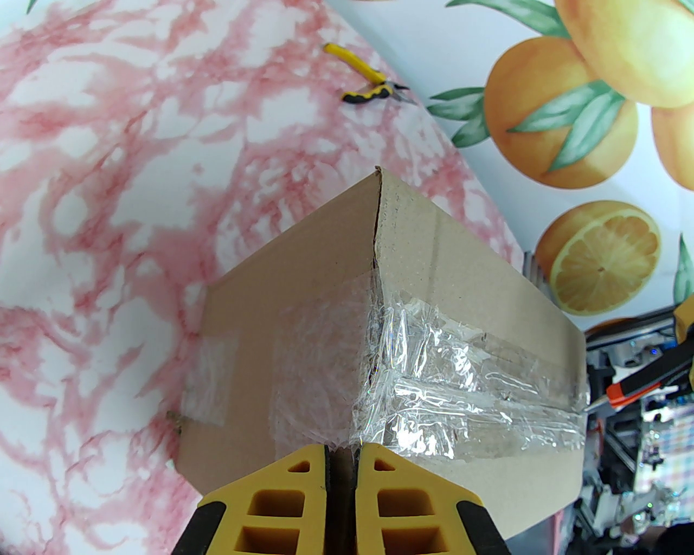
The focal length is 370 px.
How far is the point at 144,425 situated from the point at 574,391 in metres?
0.29

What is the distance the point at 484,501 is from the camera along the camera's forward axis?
0.13m

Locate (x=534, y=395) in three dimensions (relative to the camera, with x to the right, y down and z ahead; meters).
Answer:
(0.104, 0.061, 0.165)

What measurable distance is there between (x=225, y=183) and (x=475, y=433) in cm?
23.6

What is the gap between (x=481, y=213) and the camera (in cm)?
52.8

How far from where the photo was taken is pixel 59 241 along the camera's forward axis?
17.4cm

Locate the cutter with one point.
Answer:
(623, 391)

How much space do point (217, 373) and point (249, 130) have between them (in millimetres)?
214

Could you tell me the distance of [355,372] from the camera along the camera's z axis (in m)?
0.09

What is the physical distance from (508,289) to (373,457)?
111 millimetres

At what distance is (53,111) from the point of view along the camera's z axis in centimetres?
17.8

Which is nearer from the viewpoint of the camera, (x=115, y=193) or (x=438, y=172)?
(x=115, y=193)

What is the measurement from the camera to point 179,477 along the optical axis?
0.18 meters

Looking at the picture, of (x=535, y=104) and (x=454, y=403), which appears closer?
(x=454, y=403)

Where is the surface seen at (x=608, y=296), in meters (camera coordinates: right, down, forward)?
(0.575, 0.037, 0.614)

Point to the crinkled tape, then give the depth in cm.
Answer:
(449, 389), 11.9 cm

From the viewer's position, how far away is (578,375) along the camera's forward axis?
220mm

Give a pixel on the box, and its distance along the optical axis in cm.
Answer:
(282,303), 13.4 cm

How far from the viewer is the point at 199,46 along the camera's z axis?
275mm

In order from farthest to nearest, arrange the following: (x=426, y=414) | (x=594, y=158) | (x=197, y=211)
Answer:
(x=594, y=158), (x=197, y=211), (x=426, y=414)
